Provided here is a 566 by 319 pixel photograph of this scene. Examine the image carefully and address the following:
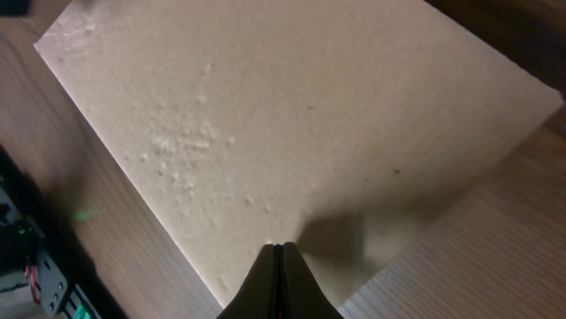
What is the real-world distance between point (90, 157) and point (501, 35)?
0.418 m

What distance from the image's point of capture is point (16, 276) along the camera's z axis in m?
0.357

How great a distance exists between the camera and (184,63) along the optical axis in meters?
0.147

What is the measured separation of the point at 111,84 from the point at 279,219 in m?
0.113

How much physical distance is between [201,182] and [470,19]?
193 mm

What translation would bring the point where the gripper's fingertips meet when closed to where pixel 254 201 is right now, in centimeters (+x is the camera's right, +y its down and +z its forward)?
(-1.2, -1.5, 4.1)

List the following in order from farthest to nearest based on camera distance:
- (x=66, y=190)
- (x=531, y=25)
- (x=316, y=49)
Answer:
1. (x=66, y=190)
2. (x=531, y=25)
3. (x=316, y=49)

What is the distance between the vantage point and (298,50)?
13.2 cm

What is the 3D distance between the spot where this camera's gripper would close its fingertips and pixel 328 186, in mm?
44

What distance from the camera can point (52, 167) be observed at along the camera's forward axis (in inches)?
15.37

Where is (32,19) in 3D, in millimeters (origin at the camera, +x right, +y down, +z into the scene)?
(-338, -190, 388)

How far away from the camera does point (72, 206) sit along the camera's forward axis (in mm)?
376

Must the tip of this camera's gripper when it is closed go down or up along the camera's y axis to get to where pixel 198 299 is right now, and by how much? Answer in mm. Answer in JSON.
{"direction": "down", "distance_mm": 109}

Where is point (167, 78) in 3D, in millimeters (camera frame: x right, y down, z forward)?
(-58, -41, 148)

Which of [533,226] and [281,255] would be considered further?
[533,226]

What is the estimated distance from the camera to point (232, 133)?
14.1cm

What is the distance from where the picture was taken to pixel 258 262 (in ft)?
0.257

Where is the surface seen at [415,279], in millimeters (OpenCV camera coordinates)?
(96, 86, 204)

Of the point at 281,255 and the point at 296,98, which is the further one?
the point at 296,98

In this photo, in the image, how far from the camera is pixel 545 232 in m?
0.172

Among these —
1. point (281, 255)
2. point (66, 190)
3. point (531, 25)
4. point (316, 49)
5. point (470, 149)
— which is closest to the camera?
point (281, 255)

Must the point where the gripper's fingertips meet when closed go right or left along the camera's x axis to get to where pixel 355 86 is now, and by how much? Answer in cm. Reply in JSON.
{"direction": "right", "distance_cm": 3.3}

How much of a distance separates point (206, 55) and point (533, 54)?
190 millimetres

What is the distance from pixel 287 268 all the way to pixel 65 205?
1.395ft

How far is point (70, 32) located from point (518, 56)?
261mm

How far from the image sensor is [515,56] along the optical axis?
17.3 cm

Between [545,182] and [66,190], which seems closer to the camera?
[545,182]
